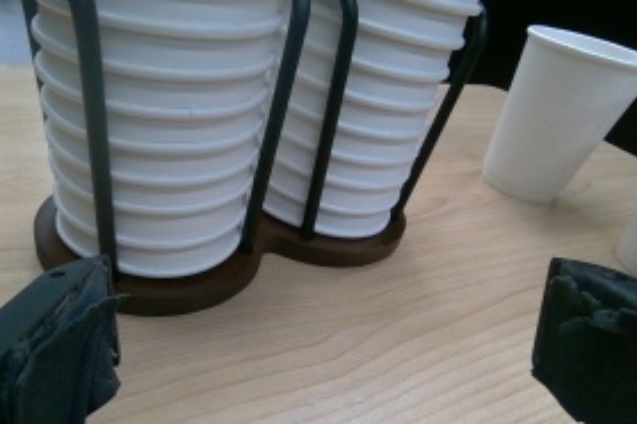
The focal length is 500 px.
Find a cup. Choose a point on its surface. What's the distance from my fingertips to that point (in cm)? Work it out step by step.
Where the fingertips would meet: pixel (320, 282), depth ≈ 11.2 cm
Cup: pixel (581, 80), depth ≈ 31.9 cm
Forward = object depth - fingertip depth = 31.9 - 11.2 = 20.7 cm
Right of the fingertips ≈ 18.8 cm
Down from the fingertips ≈ -12.7 cm
Straight-line distance = √(forward² + right² + down²) = √(20.7² + 18.8² + (-12.7)²) = 30.7 cm
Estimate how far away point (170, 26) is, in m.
0.144
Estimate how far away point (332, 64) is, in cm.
21.0
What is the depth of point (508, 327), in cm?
25.1
